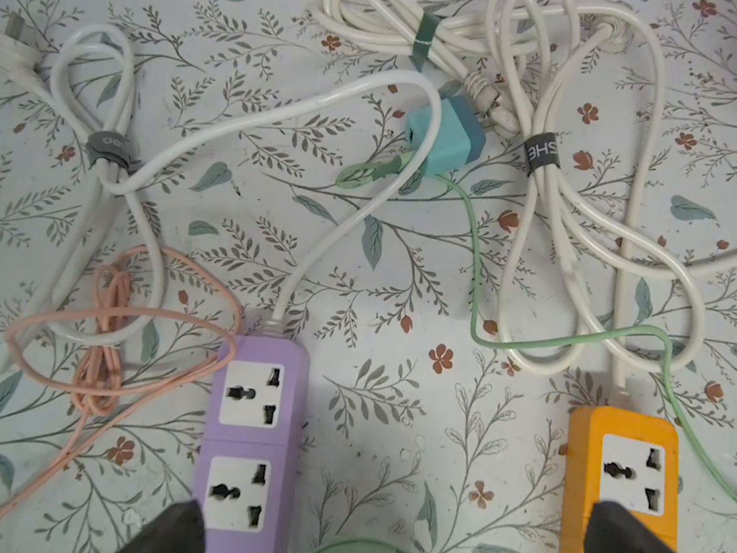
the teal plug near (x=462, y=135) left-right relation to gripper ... Right.
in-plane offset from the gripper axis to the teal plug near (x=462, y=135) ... Right 0.039 m, up 0.038 m.
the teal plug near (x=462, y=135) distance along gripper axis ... 0.242 m.
